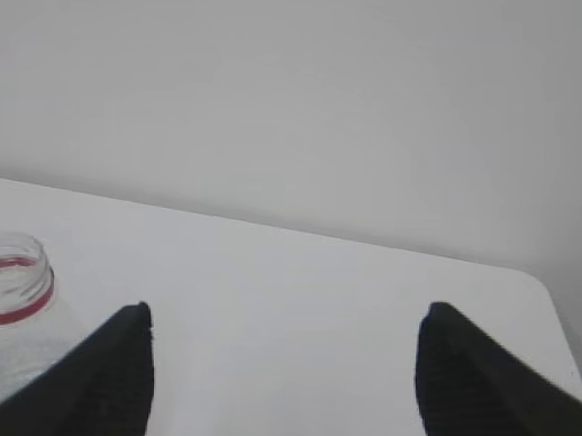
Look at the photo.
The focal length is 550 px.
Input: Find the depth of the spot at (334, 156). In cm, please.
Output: Roughly 54.5 cm.
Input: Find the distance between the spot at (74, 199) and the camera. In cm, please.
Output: Roughly 59.4 cm.
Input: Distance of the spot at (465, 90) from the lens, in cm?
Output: Roughly 48.2 cm.
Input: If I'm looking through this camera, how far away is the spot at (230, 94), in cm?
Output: Roughly 51.9 cm.
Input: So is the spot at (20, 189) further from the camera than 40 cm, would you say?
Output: Yes.
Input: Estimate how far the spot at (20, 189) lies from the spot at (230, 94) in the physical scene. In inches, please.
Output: Roughly 10.3 in.
